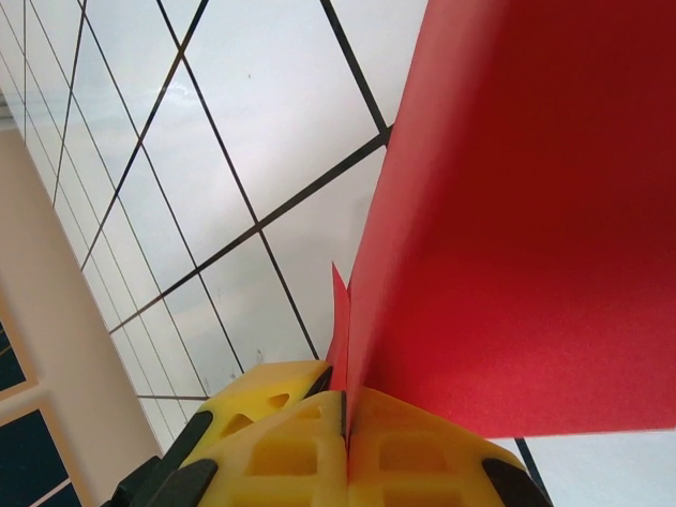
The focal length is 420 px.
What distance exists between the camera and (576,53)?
0.10 metres

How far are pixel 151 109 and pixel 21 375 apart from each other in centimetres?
51.3

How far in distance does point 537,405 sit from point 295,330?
12.8 centimetres

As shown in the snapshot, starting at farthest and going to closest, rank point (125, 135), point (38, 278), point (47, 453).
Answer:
point (38, 278) → point (47, 453) → point (125, 135)

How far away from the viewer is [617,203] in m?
0.10

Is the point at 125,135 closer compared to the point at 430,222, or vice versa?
the point at 430,222

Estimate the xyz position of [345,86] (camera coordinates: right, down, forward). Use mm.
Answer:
(3, -59, 150)

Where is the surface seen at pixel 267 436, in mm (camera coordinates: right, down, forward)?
(-12, 31, 70)

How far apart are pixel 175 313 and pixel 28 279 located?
39.6 cm

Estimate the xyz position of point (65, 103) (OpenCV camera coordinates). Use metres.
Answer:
(-0.259, -0.143, 0.400)

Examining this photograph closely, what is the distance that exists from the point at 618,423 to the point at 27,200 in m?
0.77

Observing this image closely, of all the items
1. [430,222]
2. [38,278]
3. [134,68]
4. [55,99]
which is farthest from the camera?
[38,278]

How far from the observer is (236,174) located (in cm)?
22.0

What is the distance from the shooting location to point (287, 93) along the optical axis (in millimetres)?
172

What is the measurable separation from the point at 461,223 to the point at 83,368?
25.99 inches

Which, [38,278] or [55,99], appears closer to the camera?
[55,99]

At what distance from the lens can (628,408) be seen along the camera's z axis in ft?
0.38

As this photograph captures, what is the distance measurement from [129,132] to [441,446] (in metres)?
0.32

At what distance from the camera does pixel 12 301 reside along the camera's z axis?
0.59 metres

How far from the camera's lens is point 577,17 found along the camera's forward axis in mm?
93

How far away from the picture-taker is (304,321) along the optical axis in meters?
0.22

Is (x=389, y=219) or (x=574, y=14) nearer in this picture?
(x=574, y=14)

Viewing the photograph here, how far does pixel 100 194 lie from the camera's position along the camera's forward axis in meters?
0.41
